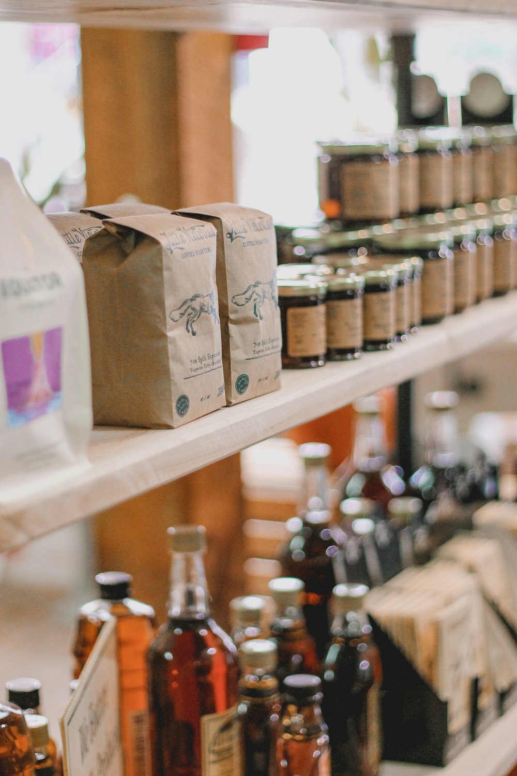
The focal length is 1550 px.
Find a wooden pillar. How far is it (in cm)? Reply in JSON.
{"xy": [165, 168], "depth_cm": 222.2}
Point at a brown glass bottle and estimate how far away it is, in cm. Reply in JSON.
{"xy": [291, 630], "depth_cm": 173.7}
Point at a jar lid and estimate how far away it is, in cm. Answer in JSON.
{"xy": [301, 288], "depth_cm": 159.4}
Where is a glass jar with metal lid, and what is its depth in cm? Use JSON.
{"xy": [430, 268], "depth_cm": 185.6}
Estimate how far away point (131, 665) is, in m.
1.621
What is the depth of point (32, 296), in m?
1.201
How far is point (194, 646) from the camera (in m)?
1.561
